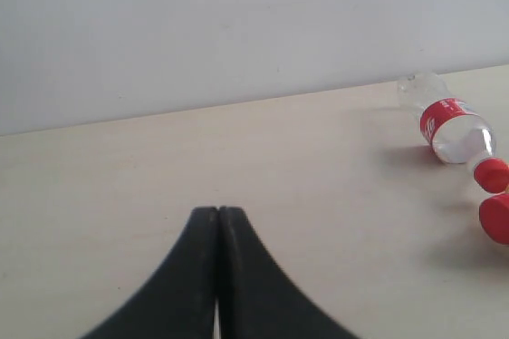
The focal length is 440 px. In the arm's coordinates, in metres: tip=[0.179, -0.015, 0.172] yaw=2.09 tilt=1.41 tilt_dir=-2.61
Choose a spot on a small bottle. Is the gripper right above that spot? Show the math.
Small bottle: pixel (455, 128)
Going straight down, the gripper lands: below the image
Error right in the image ≈ 0.238 m
Error up in the image ≈ 0.329 m
Image right, in the arm's axes = (cos(yaw), sin(yaw)) = (cos(2.09), sin(2.09)) = (-0.496, 0.868)
Image up, in the arm's axes = (-sin(yaw), cos(yaw)) = (-0.868, -0.496)
Move = error right * image right + error up * image up = 0.238 * (-0.496, 0.868) + 0.329 * (-0.868, -0.496) = (-0.404, 0.043) m
Target = tip + move = (0.179, -0.015) + (-0.404, 0.043) = (-0.225, 0.028) m
Distance to move = sqrt((-0.404)^2 + 0.043^2) = 0.406 m
Lined up (within 0.02 m)? 0.406 >= 0.02, so no
